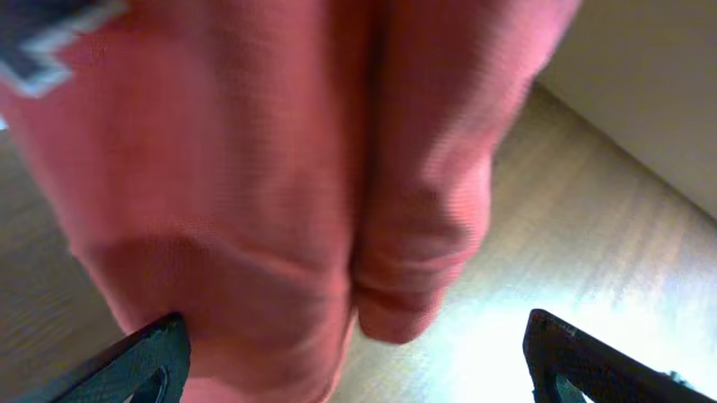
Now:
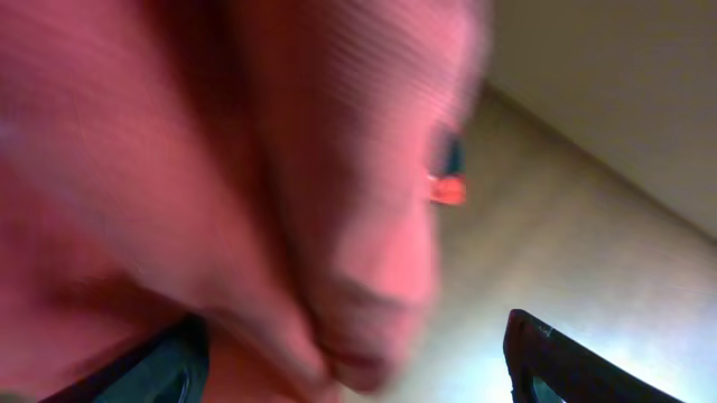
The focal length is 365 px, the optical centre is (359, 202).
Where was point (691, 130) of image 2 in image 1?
[688, 100]
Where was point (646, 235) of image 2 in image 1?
[636, 201]
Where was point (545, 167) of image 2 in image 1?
[544, 133]
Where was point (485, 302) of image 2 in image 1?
[484, 257]
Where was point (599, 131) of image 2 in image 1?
[599, 100]
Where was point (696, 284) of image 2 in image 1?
[676, 247]
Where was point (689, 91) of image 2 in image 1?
[690, 61]
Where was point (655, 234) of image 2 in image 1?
[644, 200]
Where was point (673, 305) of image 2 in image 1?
[655, 264]
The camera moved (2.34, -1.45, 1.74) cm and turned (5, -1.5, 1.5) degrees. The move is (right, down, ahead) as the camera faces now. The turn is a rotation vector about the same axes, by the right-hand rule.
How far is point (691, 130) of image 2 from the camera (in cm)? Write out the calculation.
Match in image 1: (688, 100)
Lens distortion: small
With the camera's turn undone = (688, 100) rotated by (-5, 1.5, -1.5) degrees = (696, 123)
Disparity in y = 123 - 130 = -7 px, too small to triangulate
Depth by eye ≈ 55.3 cm
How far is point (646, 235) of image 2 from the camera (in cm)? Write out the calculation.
Match in image 1: (636, 201)
Lens distortion: small
With the camera's turn undone = (636, 201) rotated by (-5, 1.5, -1.5) degrees = (652, 226)
Disparity in y = 226 - 235 = -9 px, too small to triangulate
Depth by eye ≈ 56.8 cm
